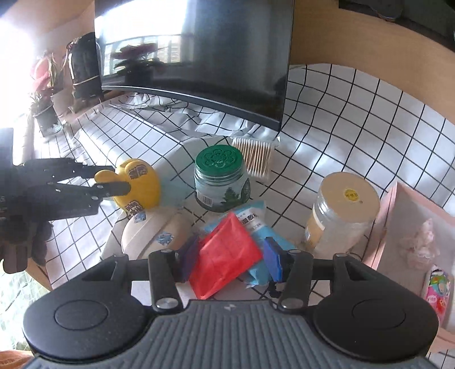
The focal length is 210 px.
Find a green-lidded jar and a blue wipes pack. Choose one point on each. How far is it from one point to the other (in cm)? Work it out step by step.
Green-lidded jar: pixel (220, 179), depth: about 27.0 cm
Blue wipes pack: pixel (256, 224), depth: about 24.5 cm
Gap across the image: about 6.9 cm
Depth gap = 27.0 - 24.5 = 2.5 cm
Total distance = sqrt(gap across the image^2 + depth gap^2) = sqrt(6.9^2 + 2.5^2) = 7.3 cm
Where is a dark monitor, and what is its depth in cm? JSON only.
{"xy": [199, 57], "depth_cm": 33.4}
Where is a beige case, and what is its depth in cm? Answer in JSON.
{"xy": [153, 236], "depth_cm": 24.3}
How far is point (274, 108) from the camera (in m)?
0.299
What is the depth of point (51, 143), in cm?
57.4
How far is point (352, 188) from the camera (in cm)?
20.6
